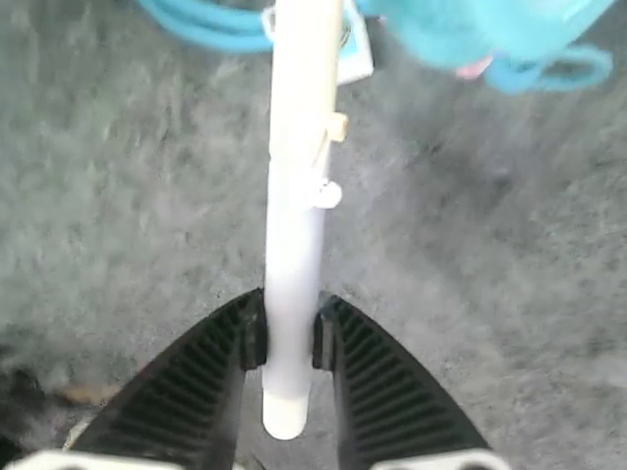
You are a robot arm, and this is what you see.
Checking: how far is the white pen seen at (299,182) from my camera right now (inches)? 4.1 in
Compare the depth of the spot at (161,67) and the spot at (89,330). Which is farther? The spot at (89,330)
The white pen seen at (299,182) is how far from the spot at (231,236) (inches)? 3.9 in
In this picture, how far from the camera is the spot at (537,365) (inches)? 8.6 in
Would the spot at (14,101) be more than 12 in from the camera in this shot? No
What's the z-distance of the spot at (231,236) from the camera (inches)? 7.8 in
From this vantage point, how far off is the spot at (195,180) (inches)? 7.4 in
